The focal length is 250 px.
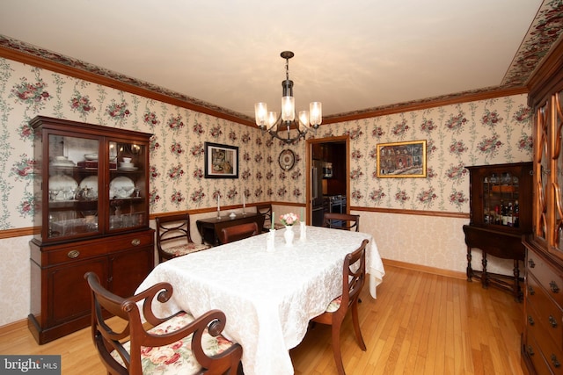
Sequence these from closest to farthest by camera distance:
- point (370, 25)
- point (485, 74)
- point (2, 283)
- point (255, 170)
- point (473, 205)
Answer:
point (370, 25) < point (2, 283) < point (485, 74) < point (473, 205) < point (255, 170)

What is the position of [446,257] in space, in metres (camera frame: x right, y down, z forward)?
(2.24, 0.96, 3.37)

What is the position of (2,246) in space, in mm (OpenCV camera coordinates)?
(-2344, 495, 2080)

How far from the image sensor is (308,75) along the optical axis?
8.45ft

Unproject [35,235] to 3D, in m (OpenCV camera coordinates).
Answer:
(-2.19, 0.43, 2.20)

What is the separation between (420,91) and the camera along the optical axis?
302 centimetres

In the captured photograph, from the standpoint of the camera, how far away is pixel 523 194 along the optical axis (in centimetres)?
260

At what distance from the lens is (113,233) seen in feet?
7.84

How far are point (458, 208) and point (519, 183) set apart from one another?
30.0 inches

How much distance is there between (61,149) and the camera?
2143mm

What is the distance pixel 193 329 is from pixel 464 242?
3.56m

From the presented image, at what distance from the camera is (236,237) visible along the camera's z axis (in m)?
2.47

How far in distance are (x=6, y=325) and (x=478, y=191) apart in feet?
16.1

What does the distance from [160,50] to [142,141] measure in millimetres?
988

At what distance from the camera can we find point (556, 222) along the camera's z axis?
134 cm

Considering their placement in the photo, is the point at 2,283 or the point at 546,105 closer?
the point at 546,105

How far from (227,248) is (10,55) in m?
2.43

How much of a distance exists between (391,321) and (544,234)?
1372 mm

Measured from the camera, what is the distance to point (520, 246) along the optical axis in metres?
2.58

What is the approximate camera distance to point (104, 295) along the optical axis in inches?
37.5

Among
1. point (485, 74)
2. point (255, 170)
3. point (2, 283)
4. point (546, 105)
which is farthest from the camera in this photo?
point (255, 170)

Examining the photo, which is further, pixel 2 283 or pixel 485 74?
pixel 485 74

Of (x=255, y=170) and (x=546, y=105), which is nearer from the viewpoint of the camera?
(x=546, y=105)
